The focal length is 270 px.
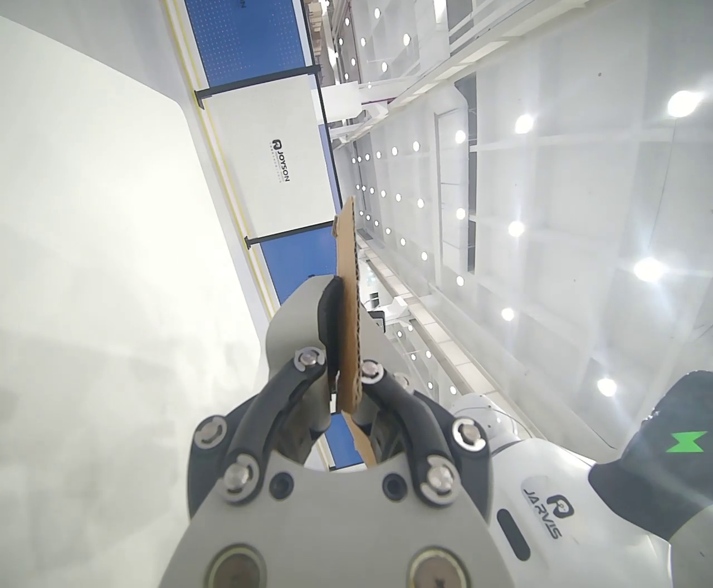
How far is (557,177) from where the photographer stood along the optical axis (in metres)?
3.276

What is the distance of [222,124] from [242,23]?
0.855m

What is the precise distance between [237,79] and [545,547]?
335.4 cm

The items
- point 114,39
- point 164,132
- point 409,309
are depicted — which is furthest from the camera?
point 409,309

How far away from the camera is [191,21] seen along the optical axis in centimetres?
212.7

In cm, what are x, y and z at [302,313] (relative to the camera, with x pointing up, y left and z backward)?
(-0.6, 1.6, -11.0)

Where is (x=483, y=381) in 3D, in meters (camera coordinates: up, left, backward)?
(-1.619, -2.811, -5.155)

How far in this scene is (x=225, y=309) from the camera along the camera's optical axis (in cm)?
53.7

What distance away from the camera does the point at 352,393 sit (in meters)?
0.093

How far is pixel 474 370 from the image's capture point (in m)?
5.324

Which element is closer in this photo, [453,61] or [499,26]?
[499,26]

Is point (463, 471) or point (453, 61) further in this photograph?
point (453, 61)

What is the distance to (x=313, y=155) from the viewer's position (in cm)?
271.7

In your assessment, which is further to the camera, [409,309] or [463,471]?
[409,309]

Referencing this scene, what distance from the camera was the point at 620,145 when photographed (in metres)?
2.515

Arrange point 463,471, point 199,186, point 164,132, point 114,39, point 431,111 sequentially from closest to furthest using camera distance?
point 463,471, point 164,132, point 199,186, point 114,39, point 431,111

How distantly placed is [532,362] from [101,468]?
5.476 metres

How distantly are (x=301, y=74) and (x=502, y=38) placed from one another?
106.17 inches

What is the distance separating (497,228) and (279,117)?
377.2cm

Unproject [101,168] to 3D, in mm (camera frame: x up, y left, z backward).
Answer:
(139, 254, -265)

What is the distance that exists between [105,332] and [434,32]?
5.928m

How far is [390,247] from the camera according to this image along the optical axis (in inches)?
299.10

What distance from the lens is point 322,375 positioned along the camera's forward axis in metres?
0.090
